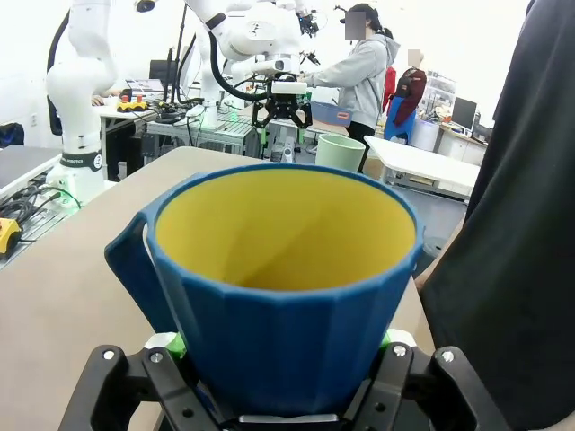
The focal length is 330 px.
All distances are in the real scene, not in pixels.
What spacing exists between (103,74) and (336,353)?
0.865 meters

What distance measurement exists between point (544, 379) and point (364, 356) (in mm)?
322

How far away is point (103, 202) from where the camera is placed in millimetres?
549

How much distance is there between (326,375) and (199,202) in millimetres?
69

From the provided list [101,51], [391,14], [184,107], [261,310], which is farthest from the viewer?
[391,14]

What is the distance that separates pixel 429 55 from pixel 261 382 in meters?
5.051

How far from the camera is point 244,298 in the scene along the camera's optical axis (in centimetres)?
6.1

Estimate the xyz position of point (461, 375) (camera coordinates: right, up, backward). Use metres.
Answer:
(0.052, -0.046, -0.080)

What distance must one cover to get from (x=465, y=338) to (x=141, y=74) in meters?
4.463

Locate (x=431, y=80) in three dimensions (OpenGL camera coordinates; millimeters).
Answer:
(2118, 2107, -4176)

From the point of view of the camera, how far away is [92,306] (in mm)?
331

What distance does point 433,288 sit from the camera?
47.8 cm

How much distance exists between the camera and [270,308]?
6.1 centimetres

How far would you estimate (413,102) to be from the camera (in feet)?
11.204

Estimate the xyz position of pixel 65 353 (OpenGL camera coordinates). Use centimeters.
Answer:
(-23.3, -13.6, -26.1)

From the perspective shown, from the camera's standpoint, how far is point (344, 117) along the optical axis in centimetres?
170.0

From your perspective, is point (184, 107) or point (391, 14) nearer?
point (184, 107)

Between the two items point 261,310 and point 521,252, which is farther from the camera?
point 521,252

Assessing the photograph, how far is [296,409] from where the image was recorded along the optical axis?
8.4 cm

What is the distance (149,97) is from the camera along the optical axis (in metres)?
2.082

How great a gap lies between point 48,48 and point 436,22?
4841 mm

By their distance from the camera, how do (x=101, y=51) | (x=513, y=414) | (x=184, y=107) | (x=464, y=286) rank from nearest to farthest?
(x=513, y=414) → (x=464, y=286) → (x=101, y=51) → (x=184, y=107)

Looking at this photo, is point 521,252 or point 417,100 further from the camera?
point 417,100
